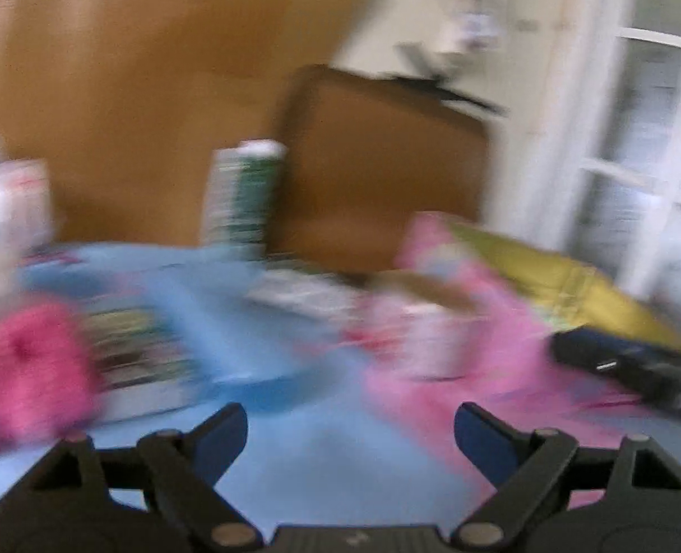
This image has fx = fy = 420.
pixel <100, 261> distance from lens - 0.330 m
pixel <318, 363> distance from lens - 0.267 m
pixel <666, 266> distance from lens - 0.465 m
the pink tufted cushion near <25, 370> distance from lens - 0.133 m
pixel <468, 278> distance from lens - 0.340 m
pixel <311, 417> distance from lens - 0.215 m
